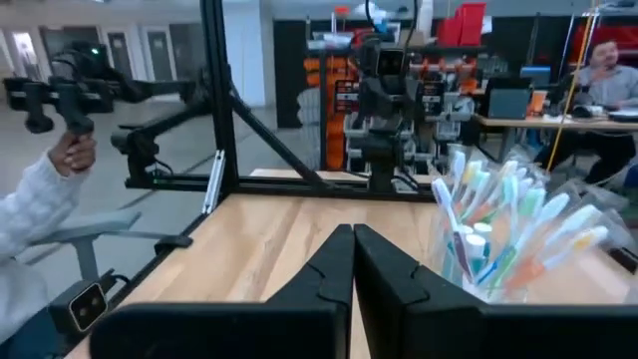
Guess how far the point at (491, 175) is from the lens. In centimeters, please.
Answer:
~39 cm
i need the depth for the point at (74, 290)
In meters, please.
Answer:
~0.37 m
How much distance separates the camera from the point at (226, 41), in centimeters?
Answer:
~68 cm
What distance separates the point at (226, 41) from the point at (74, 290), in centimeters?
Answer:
~53 cm
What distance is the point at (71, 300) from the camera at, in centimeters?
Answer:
~36 cm
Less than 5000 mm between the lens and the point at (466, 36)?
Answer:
Yes
